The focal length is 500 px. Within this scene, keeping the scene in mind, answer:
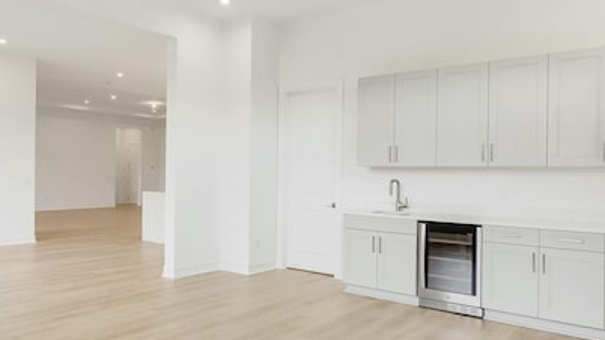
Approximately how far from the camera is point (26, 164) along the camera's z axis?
8007 millimetres

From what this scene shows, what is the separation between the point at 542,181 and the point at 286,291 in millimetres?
2710

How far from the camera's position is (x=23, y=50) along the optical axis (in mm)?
7502

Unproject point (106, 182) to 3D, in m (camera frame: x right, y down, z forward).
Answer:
(-6.27, 0.41, 15.29)

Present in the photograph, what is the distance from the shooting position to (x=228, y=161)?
251 inches

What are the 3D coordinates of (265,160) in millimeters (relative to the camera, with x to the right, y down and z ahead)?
(-490, -131, 6371)

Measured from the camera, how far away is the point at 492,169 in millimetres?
5068

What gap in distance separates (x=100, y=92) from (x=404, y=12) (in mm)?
8777

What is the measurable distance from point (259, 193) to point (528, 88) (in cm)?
322

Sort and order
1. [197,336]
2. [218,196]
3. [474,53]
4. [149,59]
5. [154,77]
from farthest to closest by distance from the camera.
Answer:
[154,77] → [149,59] → [218,196] → [474,53] → [197,336]

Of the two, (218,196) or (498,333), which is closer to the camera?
(498,333)

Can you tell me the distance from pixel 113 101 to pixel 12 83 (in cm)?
560

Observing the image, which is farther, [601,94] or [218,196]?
[218,196]

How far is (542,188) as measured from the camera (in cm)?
483

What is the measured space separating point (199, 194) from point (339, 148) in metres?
1.82

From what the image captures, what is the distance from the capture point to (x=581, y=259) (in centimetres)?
423

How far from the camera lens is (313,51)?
6266 mm

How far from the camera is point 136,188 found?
17575 mm

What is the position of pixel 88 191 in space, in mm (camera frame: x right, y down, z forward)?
(-6612, 677, 14734)

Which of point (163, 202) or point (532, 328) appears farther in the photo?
point (163, 202)

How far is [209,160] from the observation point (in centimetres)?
626

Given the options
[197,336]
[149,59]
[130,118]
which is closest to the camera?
[197,336]

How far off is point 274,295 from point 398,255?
1.31 metres
